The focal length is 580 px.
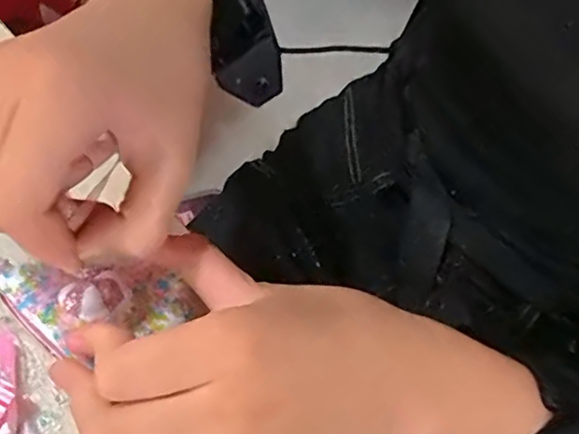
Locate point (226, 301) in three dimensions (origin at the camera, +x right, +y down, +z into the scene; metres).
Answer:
(-0.025, 0.034, 0.223)

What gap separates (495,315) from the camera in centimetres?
34.5

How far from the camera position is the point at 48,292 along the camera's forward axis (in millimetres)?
225

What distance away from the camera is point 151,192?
0.21m

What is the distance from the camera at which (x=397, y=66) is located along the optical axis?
41.5 cm

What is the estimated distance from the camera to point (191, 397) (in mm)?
178

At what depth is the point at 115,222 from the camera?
0.20 metres

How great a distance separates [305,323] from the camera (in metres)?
0.20

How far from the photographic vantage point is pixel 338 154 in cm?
44.5

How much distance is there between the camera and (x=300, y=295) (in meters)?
0.22
